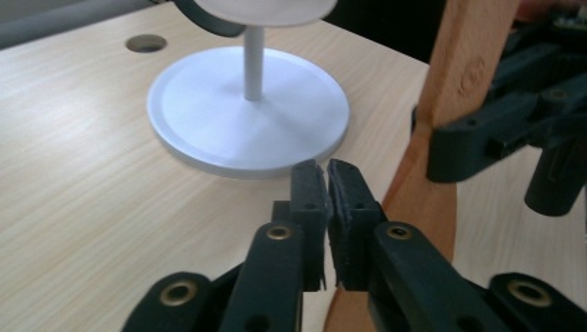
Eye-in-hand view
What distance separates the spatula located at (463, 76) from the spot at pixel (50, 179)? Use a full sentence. The straight-line distance between the spatula located at (463, 76) and the spot at pixel (50, 179) is 11.1 inches.
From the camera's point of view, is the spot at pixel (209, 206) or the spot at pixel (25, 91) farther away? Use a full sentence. When the spot at pixel (25, 91) and the spot at pixel (209, 206) are compared by camera distance, the farther is the spot at pixel (25, 91).
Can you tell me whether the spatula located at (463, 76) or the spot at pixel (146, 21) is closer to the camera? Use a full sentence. Of the spatula located at (463, 76) and the spot at pixel (146, 21), the shallower in depth is the spatula located at (463, 76).
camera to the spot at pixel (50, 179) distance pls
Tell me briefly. The spot at pixel (50, 179) sits 9.2 inches from the camera.
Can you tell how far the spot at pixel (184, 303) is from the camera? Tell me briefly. The depth of the spot at pixel (184, 303) is 2.1 inches.
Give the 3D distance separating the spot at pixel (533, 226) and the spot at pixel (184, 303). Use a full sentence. Taking depth into account, the spot at pixel (533, 226) and the spot at pixel (184, 303) are 12.5 inches apart.
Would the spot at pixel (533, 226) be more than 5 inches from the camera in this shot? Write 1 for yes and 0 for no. 1
